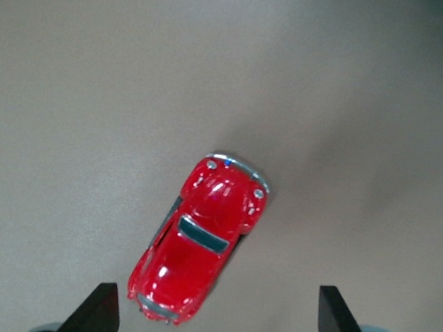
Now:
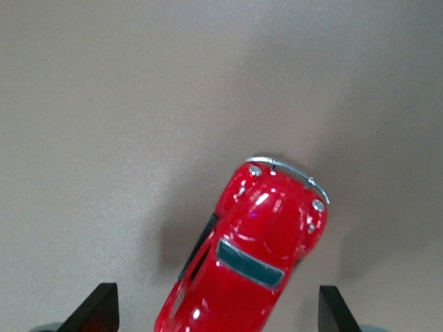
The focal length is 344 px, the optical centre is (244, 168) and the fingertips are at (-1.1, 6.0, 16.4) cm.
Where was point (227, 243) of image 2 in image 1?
[186, 219]
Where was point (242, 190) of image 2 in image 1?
[200, 179]
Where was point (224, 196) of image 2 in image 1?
[187, 183]
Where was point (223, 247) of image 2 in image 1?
[183, 222]
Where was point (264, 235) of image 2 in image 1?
[215, 215]
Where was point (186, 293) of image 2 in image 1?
[153, 257]
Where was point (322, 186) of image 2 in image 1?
[265, 179]
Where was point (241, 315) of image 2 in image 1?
[194, 274]
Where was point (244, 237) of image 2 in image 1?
[200, 215]
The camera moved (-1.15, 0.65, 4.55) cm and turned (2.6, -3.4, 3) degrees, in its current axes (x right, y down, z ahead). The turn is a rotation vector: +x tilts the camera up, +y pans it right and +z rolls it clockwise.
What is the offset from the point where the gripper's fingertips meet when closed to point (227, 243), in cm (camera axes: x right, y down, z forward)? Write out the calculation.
In image 1: (186, 219)
Lens distortion: small
With the camera's turn undone = (186, 219) rotated by (-2.6, 3.4, -3) degrees = (210, 237)
Parallax in x = 210 - 227 = -17 px
Pixels from centre = 210 - 244 = -34 px
Depth = (focal length * move right - pixels from centre * move ahead) / parallax = (344 * (-1.15) - (-34) * 4.55) / (-17) = (-395.6 - (-154.7)) / (-17) = -240.9 / (-17) = 14.2 cm
Right of the camera = (x - centre x) * depth / focal length = (227 - 244) * 14.2 / 344 = -0.7 cm
Down from the camera = (y - centre y) * depth / focal length = (243 - 168) * 14.2 / 344 = 3.1 cm
From the fingertips = (right, down, depth) - fingertips = (-0.7, 3.1, 14.2) - (-1.1, 6.0, 16.4) = (0.4, -2.9, -2.2) cm
Between the fingers? no
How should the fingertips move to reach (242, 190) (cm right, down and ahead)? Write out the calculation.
In image 1: (200, 179)
Lens distortion: small
With the camera's turn undone = (200, 179) rotated by (-2.6, 3.4, -3) degrees = (222, 196)
Parallax in x = 222 - 242 = -20 px
Pixels from centre = 222 - 244 = -22 px
Depth = (focal length * move right - pixels from centre * move ahead) / parallax = (344 * (-1.15) - (-22) * 4.55) / (-20) = (-395.6 - (-100.1)) / (-20) = -295.5 / (-20) = 14.8 cm
Right of the camera = (x - centre x) * depth / focal length = (242 - 244) * 14.8 / 344 = -0.1 cm
Down from the camera = (y - centre y) * depth / focal length = (190 - 168) * 14.8 / 344 = 0.9 cm
From the fingertips = (right, down, depth) - fingertips = (-0.1, 0.9, 14.8) - (-1.1, 6.0, 16.4) = (1.0, -5.1, -1.6) cm
Between the fingers? no
